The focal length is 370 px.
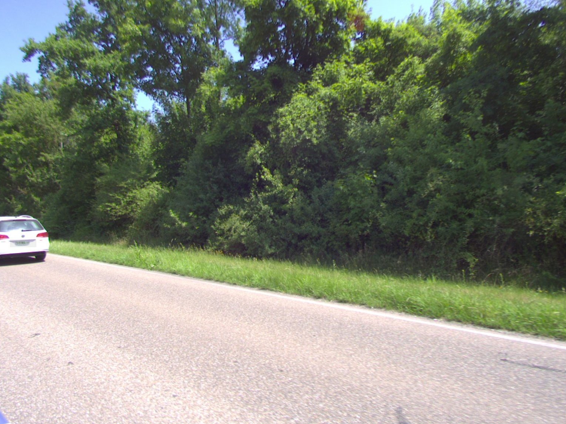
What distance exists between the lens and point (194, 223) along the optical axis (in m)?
14.9

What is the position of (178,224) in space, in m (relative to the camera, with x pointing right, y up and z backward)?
(-4.14, -0.48, -14.50)

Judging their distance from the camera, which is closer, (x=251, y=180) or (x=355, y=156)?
(x=355, y=156)

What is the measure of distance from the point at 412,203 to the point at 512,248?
320 centimetres

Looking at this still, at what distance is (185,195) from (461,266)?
11.6m

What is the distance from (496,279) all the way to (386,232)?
2.75 metres

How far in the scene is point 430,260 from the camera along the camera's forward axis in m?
9.48

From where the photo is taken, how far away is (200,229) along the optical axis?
48.8ft

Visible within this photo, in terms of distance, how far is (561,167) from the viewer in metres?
9.08

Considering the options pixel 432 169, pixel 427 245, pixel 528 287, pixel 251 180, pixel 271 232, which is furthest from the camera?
pixel 251 180

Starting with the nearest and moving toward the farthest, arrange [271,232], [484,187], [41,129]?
[484,187] < [271,232] < [41,129]

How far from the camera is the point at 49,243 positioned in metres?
10.2

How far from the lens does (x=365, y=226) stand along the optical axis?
1087 centimetres

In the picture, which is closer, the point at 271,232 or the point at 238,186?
the point at 271,232

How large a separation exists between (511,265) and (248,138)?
975 cm

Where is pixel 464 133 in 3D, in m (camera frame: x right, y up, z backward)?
(5.05, 2.13, -10.53)

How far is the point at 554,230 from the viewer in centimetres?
778

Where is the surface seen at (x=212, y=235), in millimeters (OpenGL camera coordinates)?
(-2684, -874, -13987)

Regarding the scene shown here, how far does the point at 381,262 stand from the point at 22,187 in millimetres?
36758

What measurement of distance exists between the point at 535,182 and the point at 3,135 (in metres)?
42.0

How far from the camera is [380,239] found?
10.9 metres

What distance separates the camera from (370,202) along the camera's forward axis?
34.5 feet
